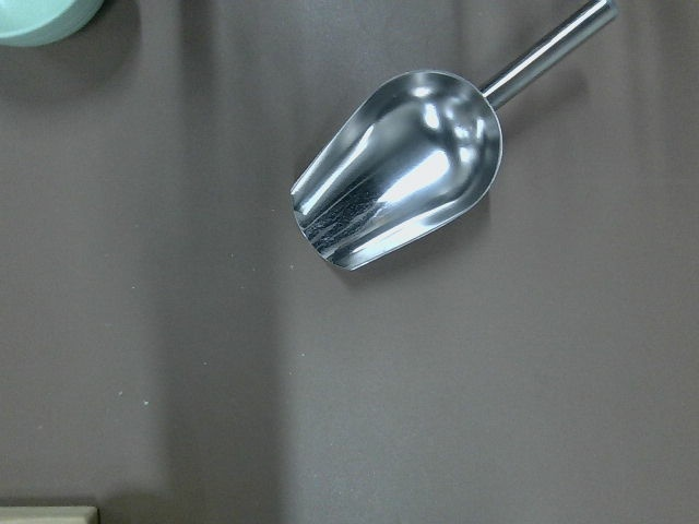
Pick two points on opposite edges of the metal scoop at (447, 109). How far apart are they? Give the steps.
Real span ~ 8.1 cm
Opposite edges: (410, 72), (500, 161)
Span in pixels = sqrt((500 - 410)**2 + (161 - 72)**2) = 127 px
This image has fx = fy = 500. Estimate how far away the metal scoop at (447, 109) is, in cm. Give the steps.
Distance = focal length * real span / span in pixels = 500 * 8.1 / 127 = 31.9 cm
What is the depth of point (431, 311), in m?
0.36
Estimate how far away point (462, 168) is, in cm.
33.3
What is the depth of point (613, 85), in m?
0.35
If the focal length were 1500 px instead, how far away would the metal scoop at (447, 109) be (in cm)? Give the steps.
Distance = focal length * real span / span in pixels = 1500 * 8.1 / 127 = 95.7 cm
